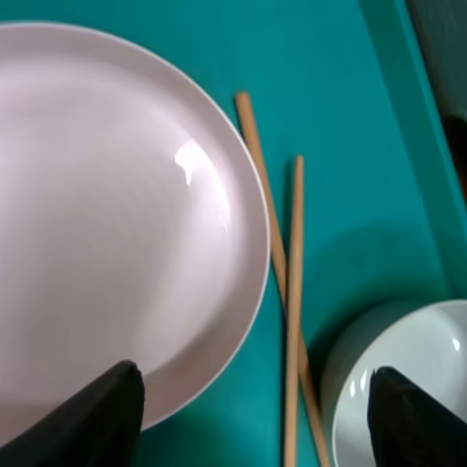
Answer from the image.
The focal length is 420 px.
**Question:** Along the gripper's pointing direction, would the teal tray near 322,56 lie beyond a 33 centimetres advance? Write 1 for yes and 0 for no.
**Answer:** 0

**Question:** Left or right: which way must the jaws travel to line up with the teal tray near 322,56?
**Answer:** Right

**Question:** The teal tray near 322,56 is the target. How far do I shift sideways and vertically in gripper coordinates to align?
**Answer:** Right 3.4 centimetres, up 5.9 centimetres

